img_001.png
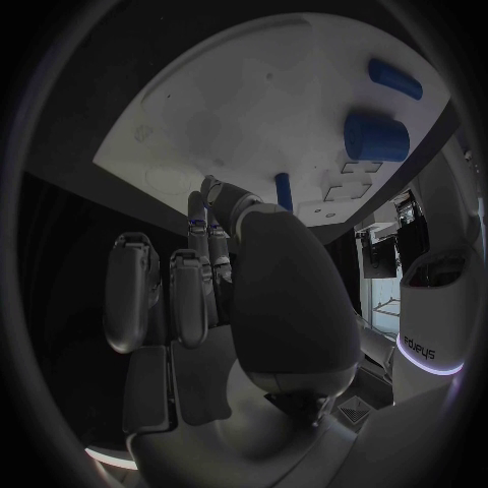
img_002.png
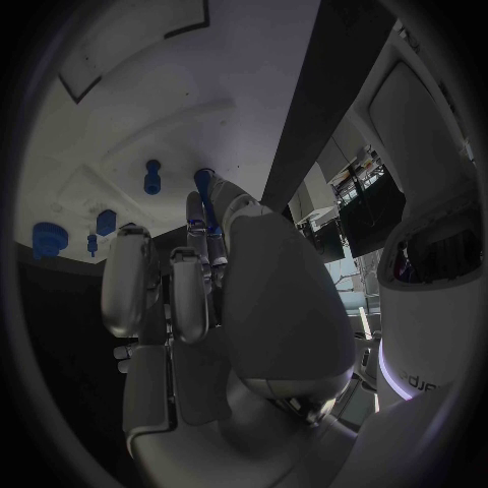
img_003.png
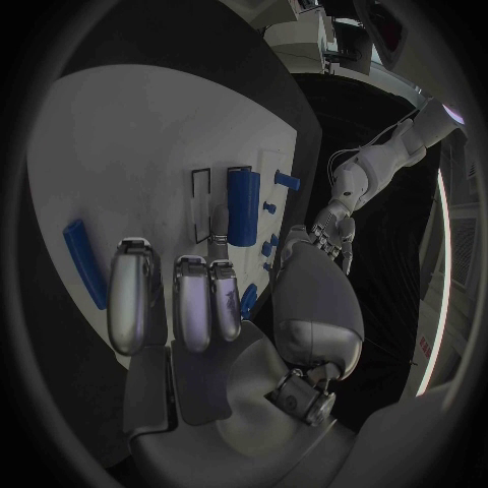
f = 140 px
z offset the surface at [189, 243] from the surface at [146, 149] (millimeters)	61
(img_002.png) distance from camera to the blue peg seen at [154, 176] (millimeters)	88
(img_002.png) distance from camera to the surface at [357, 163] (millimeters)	672
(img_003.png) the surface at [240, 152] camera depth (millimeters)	149
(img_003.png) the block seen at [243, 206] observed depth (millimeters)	134
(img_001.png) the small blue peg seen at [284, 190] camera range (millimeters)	138
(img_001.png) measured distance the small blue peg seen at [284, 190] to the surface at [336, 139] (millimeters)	72
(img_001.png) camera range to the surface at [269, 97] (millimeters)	69
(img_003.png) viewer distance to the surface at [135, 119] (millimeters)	60
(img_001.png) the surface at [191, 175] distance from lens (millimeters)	156
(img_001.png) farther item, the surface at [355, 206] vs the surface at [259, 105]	surface at [355, 206]
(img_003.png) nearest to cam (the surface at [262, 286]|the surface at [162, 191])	surface at [162, 191]
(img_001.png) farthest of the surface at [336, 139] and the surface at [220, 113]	surface at [336, 139]
